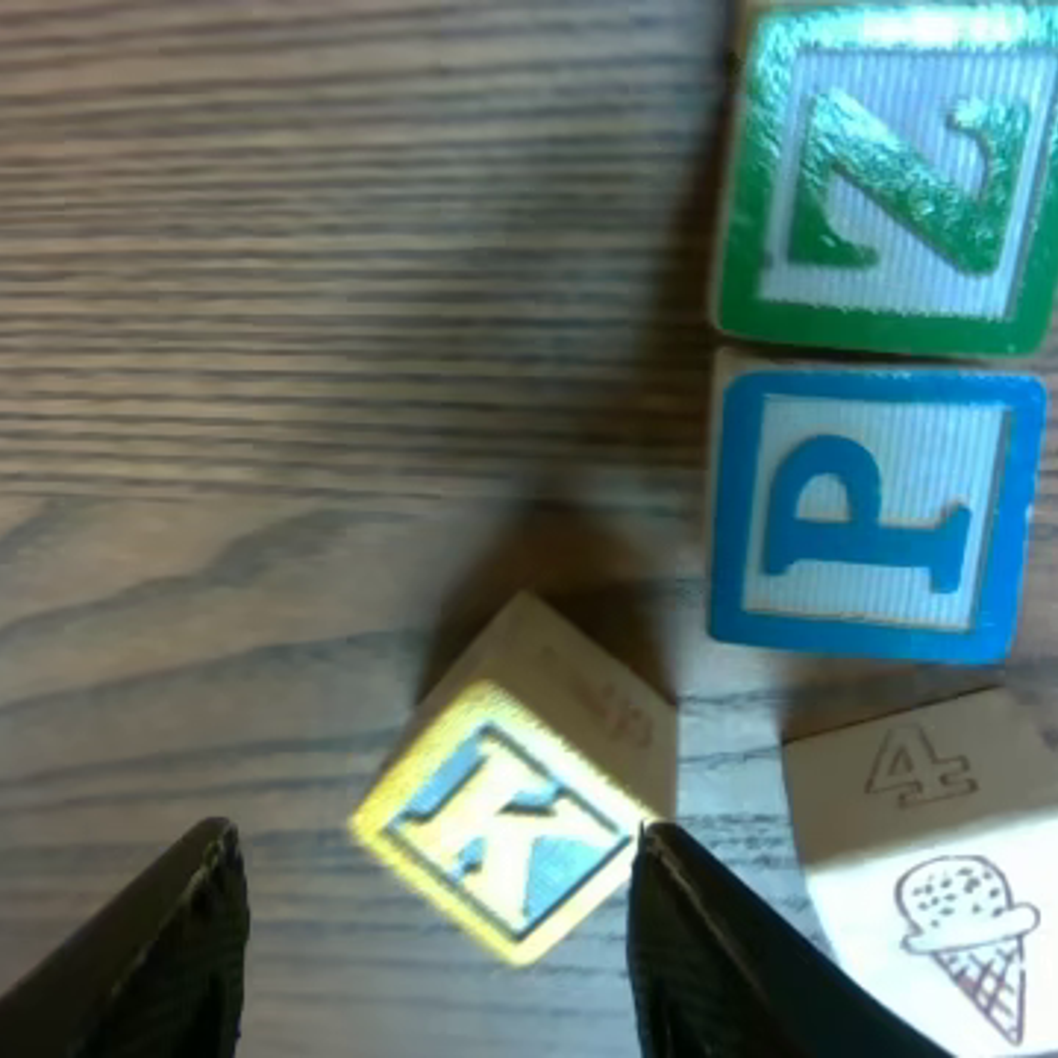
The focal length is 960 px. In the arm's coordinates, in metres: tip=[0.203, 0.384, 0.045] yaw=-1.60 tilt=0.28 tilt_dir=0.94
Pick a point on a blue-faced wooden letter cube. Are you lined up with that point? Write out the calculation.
Blue-faced wooden letter cube: pixel (874, 459)
Where the gripper would land: (472, 767)
Offset right in the image ≈ 0.040 m
Offset up in the image ≈ 0.040 m
Image right, in the arm's axes = (cos(yaw), sin(yaw)) = (cos(-1.60), sin(-1.60)) = (-0.029, -1.000)
Image up, in the arm's axes = (-sin(yaw), cos(yaw)) = (1.000, -0.029)
Move = offset right × image right + offset up × image up = 0.040 × (-0.029, -1.000) + 0.040 × (1.000, -0.029) = (0.039, -0.041) m
Target = tip + move = (0.203, 0.384) + (0.039, -0.041) = (0.242, 0.343) m
Distance to move = √(0.039² + (-0.041)²) = 0.057 m
Lined up (within 0.02 m)? 0.057 ≥ 0.02, so no
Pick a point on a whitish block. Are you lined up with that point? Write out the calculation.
Whitish block: pixel (953, 856)
Where the gripper would land: (472, 767)
Offset right in the image ≈ 0.054 m
Offset up in the image ≈ -0.003 m
Image right, in the arm's axes = (cos(yaw), sin(yaw)) = (cos(-1.60), sin(-1.60)) = (-0.029, -1.000)
Image up, in the arm's axes = (-sin(yaw), cos(yaw)) = (1.000, -0.029)
Move = offset right × image right + offset up × image up = 0.054 × (-0.029, -1.000) + (-0.003) × (1.000, -0.029) = (-0.005, -0.054) m
Target = tip + move = (0.203, 0.384) + (-0.005, -0.054) = (0.198, 0.330) m
Distance to move = √((-0.005)² + (-0.054)²) = 0.054 m
Lined up (within 0.02 m)? 0.054 ≥ 0.02, so no
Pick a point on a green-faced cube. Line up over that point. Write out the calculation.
Green-faced cube: pixel (921, 104)
Where the gripper would land: (472, 767)
Offset right in the image ≈ 0.040 m
Offset up in the image ≈ 0.073 m
Image right, in the arm's axes = (cos(yaw), sin(yaw)) = (cos(-1.60), sin(-1.60)) = (-0.029, -1.000)
Image up, in the arm's axes = (-sin(yaw), cos(yaw)) = (1.000, -0.029)
Move = offset right × image right + offset up × image up = 0.040 × (-0.029, -1.000) + 0.073 × (1.000, -0.029) = (0.072, -0.042) m
Target = tip + move = (0.203, 0.384) + (0.072, -0.042) = (0.275, 0.342) m
Distance to move = √(0.072² + (-0.042)²) = 0.083 m
Lined up already (within 0.02 m)? 0.083 ≥ 0.02, so no
